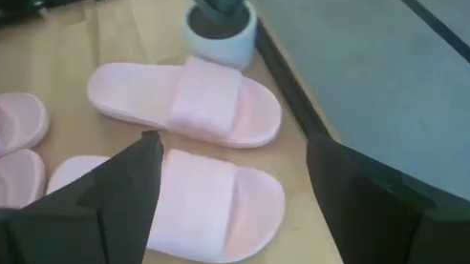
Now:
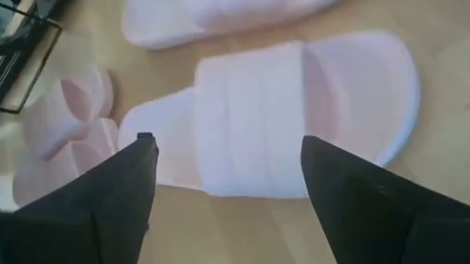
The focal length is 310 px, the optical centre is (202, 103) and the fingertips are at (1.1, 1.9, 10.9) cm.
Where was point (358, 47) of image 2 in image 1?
[259, 180]
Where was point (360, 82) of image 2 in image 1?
[255, 200]
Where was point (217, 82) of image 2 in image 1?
[182, 170]
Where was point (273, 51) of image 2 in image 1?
[220, 165]
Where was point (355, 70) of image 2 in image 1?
[255, 192]
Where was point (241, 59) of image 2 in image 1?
[199, 161]
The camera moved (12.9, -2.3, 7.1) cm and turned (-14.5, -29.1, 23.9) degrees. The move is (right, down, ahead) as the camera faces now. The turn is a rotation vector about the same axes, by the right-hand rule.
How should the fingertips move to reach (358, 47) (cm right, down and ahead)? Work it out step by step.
Same point in image 1: (259, 180)
Lens distortion: small
Corrected for the turn = (259, 180) rotated by (14.5, 29.1, -23.9) degrees = (468, 34)
Shift in x = 468 - 358 = 110 px
Pixels from centre = 468 - 202 = 266 px
Depth = (focal length * move right - pixels from centre * move ahead) / shift = (310 * 12.9 - 266 * 7.1) / 110 = (3999 - 1888.6) / 110 = 2110.4 / 110 = 19.2 cm
Right of the camera = (x - centre x) * depth / focal length = (358 - 202) * 19.2 / 310 = 9.7 cm
Down from the camera = (y - centre y) * depth / focal length = (47 - 103) * 19.2 / 310 = -3.5 cm
From the fingertips = (right, down, depth) - fingertips = (9.7, -3.5, 19.2) - (1.1, 1.9, 10.9) = (8.6, -5.4, 8.3) cm
Between the fingers? no
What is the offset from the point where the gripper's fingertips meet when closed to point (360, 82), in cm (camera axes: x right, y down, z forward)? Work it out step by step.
Same point in image 1: (255, 200)
Lens distortion: small
Corrected for the turn = (255, 200) rotated by (14.5, 29.1, -23.9) degrees = (470, 59)
Shift in x = 470 - 360 = 110 px
Pixels from centre = 470 - 202 = 268 px
Depth = (focal length * move right - pixels from centre * move ahead) / shift = (310 * 12.9 - 268 * 7.1) / 110 = (3999 - 1902.8) / 110 = 2096.2 / 110 = 19.1 cm
Right of the camera: about 9.9 cm
Down from the camera: about -1.3 cm
From the fingertips = (right, down, depth) - fingertips = (9.9, -1.3, 19.1) - (1.1, 1.9, 10.9) = (8.8, -3.2, 8.2) cm
Between the fingers? no
